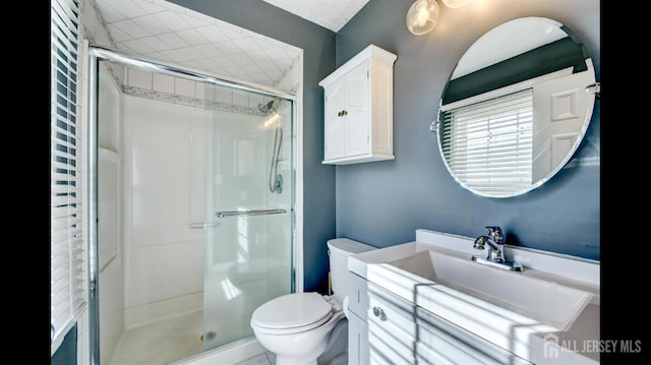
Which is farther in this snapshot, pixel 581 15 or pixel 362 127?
pixel 362 127

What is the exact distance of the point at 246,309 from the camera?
1.82m

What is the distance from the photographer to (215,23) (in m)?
1.57

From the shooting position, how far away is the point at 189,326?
2064 millimetres

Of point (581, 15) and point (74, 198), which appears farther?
point (74, 198)

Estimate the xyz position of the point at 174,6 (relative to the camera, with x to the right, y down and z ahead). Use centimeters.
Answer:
(-89, -104, 143)

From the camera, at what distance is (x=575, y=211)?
0.83 metres

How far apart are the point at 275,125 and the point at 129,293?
6.17 ft

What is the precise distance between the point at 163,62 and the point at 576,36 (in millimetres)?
1940

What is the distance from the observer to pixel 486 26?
1.07 m

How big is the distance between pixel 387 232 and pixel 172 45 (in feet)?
6.64

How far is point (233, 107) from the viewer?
1.81m

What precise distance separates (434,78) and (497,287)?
101 cm

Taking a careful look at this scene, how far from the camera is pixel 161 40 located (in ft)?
5.63

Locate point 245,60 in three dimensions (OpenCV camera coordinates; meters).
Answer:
(-0.66, -1.00, 2.00)

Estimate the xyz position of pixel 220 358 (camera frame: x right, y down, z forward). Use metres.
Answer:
(-0.70, 1.17, 1.61)

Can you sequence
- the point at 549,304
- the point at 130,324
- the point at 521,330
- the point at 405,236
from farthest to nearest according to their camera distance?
the point at 130,324, the point at 405,236, the point at 549,304, the point at 521,330

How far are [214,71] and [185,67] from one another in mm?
724

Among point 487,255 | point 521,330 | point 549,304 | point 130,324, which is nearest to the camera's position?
point 521,330

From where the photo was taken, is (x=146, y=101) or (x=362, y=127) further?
(x=146, y=101)

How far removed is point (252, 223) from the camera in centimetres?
190

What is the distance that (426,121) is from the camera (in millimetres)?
1310

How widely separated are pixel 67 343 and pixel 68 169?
0.77 metres
